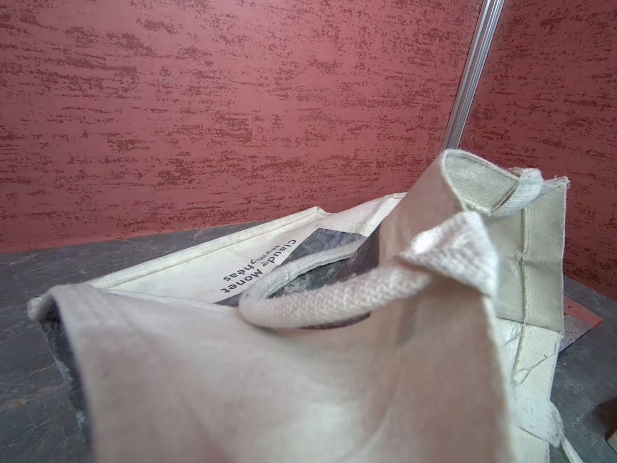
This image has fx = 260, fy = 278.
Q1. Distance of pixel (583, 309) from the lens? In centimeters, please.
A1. around 42.5 centimeters

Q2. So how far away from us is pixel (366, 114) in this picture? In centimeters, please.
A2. around 64.7 centimeters

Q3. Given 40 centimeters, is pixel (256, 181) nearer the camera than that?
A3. no

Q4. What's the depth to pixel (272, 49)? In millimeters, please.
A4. around 494 millimeters

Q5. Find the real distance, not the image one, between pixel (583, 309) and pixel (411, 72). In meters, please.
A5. around 0.573 meters

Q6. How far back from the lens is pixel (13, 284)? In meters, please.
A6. around 0.381 meters

